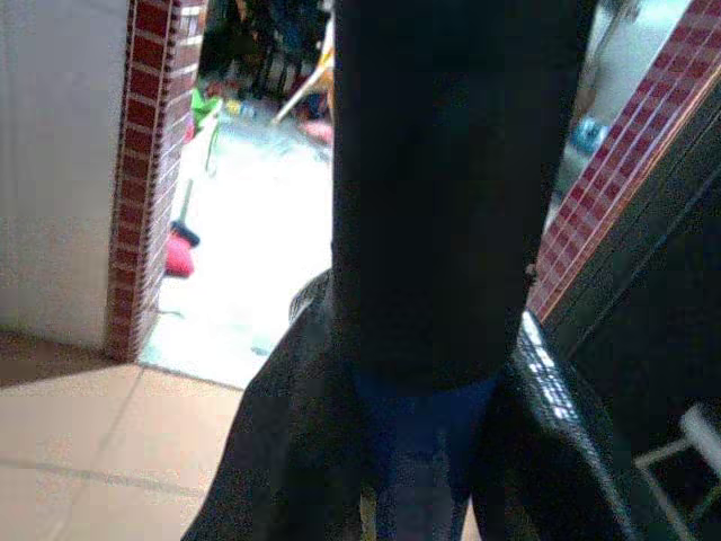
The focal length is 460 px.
Please identify which of the blue handle located at (424, 450) and the spot at pixel (632, 293) is nearest the camera.
The blue handle located at (424, 450).
The spot at pixel (175, 20) is less than 50 centimeters from camera, true?
Nope.
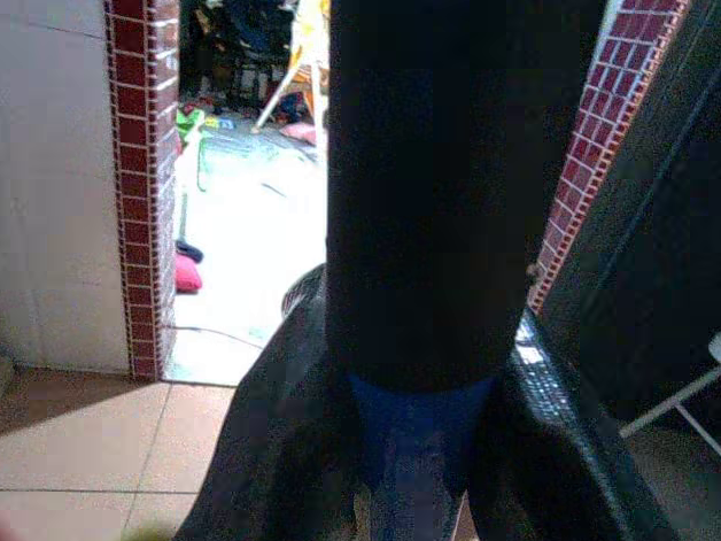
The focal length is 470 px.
Please identify which of the spot at pixel (110, 116) and the spot at pixel (557, 222) is nearest the camera.
The spot at pixel (110, 116).
The spot at pixel (110, 507) is less than 40 centimeters from camera, true?
Nope.
